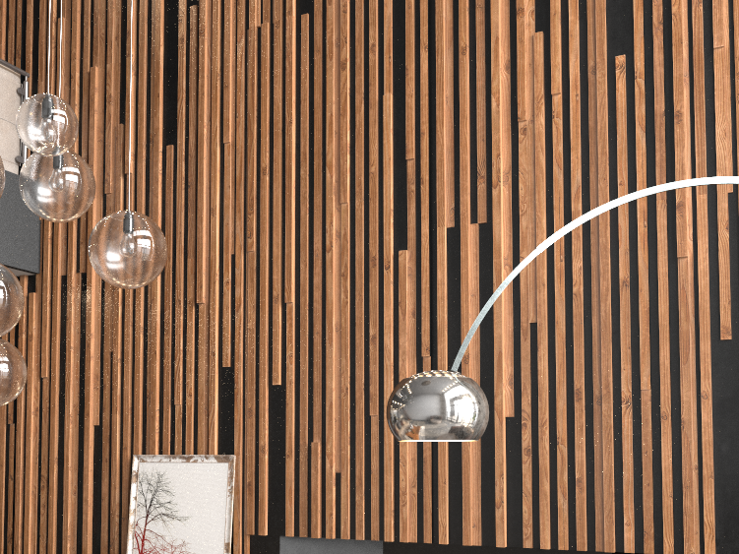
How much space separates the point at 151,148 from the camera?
543 cm

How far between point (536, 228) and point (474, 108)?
73cm

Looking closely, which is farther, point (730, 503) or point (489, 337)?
point (489, 337)

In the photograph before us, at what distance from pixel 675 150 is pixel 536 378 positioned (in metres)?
1.20

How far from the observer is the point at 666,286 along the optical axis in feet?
13.2

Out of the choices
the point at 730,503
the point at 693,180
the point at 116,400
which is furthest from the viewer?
the point at 116,400

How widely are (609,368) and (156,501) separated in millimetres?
2665

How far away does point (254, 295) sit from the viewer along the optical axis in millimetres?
4920

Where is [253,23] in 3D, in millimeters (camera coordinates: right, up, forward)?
(-678, 1451, 5245)

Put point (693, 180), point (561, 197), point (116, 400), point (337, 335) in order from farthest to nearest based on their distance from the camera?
point (116, 400), point (337, 335), point (561, 197), point (693, 180)

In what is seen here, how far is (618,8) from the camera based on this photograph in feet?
14.4

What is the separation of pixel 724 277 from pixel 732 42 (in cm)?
106

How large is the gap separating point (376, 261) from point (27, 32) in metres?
3.15

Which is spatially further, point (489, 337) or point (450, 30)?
point (450, 30)

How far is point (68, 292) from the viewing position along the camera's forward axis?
548 cm

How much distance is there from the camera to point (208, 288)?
5.06 meters

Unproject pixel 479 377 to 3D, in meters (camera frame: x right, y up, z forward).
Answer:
(0.55, -0.50, 4.30)

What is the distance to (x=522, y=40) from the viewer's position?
453cm

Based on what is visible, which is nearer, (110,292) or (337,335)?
(337,335)

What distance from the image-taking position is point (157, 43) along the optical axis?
552 centimetres

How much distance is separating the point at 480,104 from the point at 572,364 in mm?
1406

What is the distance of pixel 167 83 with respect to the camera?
547 centimetres

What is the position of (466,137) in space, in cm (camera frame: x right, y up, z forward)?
(49, 69, 455)
